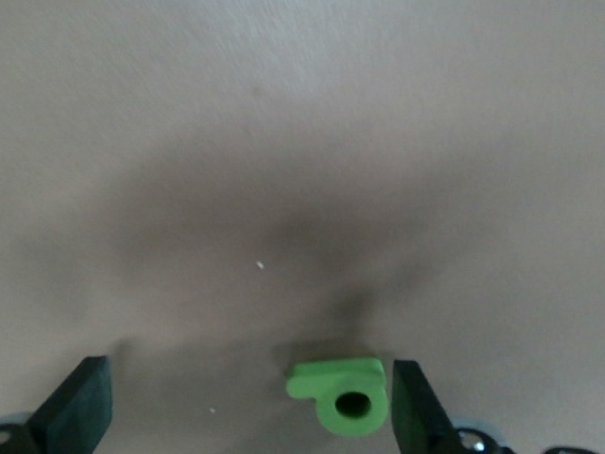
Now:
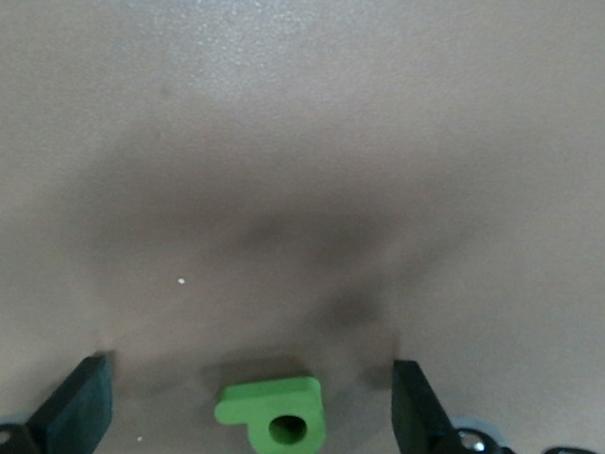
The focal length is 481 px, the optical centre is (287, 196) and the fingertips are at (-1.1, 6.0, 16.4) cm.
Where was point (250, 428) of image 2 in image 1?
[318, 403]
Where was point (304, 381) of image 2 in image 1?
[368, 361]
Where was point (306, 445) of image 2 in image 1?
[370, 420]
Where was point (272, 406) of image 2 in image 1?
[338, 383]
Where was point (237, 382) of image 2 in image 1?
[306, 360]
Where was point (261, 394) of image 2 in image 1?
[328, 371]
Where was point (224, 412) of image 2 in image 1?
[295, 387]
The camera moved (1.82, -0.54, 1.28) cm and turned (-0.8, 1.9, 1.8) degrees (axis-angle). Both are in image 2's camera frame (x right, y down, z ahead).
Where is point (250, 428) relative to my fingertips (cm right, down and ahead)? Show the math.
Same point in image 1: (318, 403)
Lens distortion: small
Without the rotation = (318, 403) rotated by (0.8, -1.9, -1.8) degrees = (308, 394)
Disparity in x = 308 - 250 = 58 px
Pixels from centre = 308 - 287 = 21 px
Depth = (focal length * move right - pixels from centre * move ahead) / disparity = (481 * 1.82 - 21 * 1.28) / 58 = (875.42 - 26.88) / 58 = 848.54 / 58 = 14.6 cm
Right of the camera = (x - centre x) * depth / focal length = (250 - 287) * 14.6 / 481 = -1.1 cm
Down from the camera = (y - centre y) * depth / focal length = (428 - 196) * 14.6 / 481 = 7.0 cm
From the fingertips = (right, down, depth) - fingertips = (-1.1, 7.0, 14.6) - (-1.1, 6.0, 16.4) = (0.0, 1.0, -1.8) cm
If I closed now, would that point be between the fingertips? yes
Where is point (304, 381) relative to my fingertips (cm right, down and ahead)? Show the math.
Same point in image 1: (368, 361)
Lens distortion: small
Without the rotation = (368, 361) rotated by (0.8, -1.9, -1.8) degrees = (356, 350)
Disparity in x = 356 - 304 = 52 px
Pixels from centre = 356 - 287 = 69 px
Depth = (focal length * move right - pixels from centre * move ahead) / disparity = (481 * 1.82 - 69 * 1.28) / 52 = (875.42 - 88.32) / 52 = 787.1 / 52 = 15.1 cm
Right of the camera = (x - centre x) * depth / focal length = (304 - 287) * 15.1 / 481 = 0.5 cm
Down from the camera = (y - centre y) * depth / focal length = (381 - 196) * 15.1 / 481 = 5.8 cm
From the fingertips = (right, down, depth) - fingertips = (0.5, 5.8, 15.1) - (-1.1, 6.0, 16.4) = (1.6, -0.2, -1.3) cm
If I closed now, would that point be between the fingertips? yes
